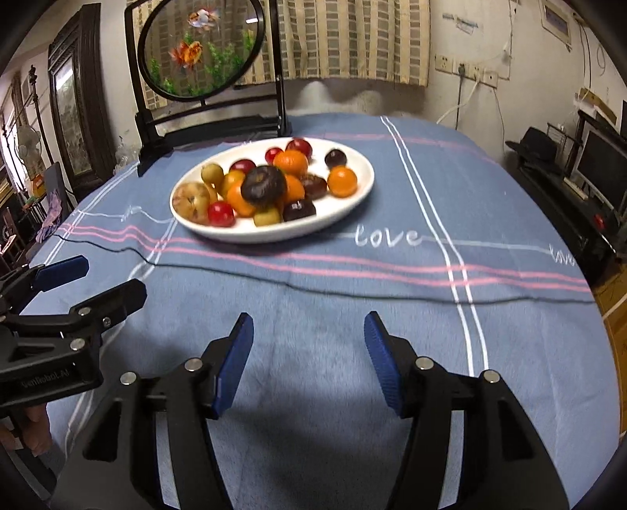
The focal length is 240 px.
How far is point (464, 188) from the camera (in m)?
0.277
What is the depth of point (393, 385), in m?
0.073
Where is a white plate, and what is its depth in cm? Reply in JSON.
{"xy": [334, 213], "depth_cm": 20.5}
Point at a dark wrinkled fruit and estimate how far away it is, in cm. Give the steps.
Position in the image: (303, 208)
Edges: (283, 213), (314, 205)
Apparent size = sqrt((314 - 283)^2 + (213 - 205)^2) = 32 px
True size ≈ 3.0 cm
Distance = focal length * true size / apparent size = 240 * 3.0 / 32 = 22.5 cm
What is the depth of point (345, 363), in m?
0.147
